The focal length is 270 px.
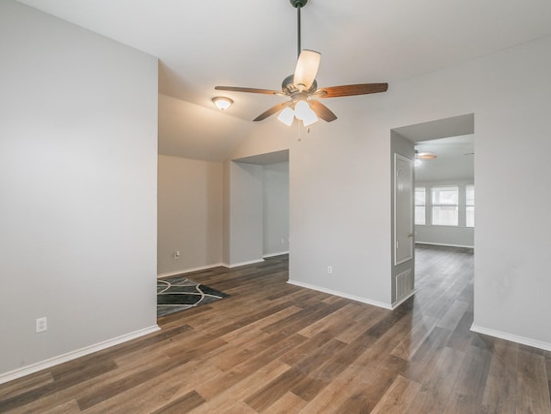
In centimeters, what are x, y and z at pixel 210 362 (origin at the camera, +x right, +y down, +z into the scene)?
(-56, 135, 236)

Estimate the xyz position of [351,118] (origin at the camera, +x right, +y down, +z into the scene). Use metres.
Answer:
(1.09, -1.26, 3.82)

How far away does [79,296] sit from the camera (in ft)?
8.13

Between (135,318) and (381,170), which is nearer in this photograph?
(135,318)

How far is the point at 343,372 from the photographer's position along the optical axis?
2.19 metres

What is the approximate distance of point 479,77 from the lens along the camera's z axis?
9.19ft

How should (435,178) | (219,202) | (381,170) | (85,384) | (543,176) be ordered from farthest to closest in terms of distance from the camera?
1. (435,178)
2. (219,202)
3. (381,170)
4. (543,176)
5. (85,384)

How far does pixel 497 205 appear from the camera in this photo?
273 centimetres

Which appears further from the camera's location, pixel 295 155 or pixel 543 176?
pixel 295 155

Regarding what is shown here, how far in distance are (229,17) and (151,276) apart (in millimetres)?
2623

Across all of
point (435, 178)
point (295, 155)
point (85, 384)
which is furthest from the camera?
point (435, 178)

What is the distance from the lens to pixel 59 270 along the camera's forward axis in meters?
2.38

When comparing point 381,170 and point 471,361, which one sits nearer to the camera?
point 471,361

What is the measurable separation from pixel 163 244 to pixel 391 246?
4.09 metres

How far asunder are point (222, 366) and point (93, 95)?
2.72m

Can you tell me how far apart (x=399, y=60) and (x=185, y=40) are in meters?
2.26

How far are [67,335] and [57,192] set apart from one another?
1265 mm

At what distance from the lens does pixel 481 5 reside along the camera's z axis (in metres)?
2.09

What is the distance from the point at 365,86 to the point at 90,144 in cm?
252

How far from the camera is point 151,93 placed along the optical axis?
9.62 feet

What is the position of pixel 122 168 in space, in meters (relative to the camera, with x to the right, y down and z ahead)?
(-1.52, -0.39, 2.72)

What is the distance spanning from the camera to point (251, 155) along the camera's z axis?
534 centimetres

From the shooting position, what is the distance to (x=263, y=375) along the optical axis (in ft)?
7.10
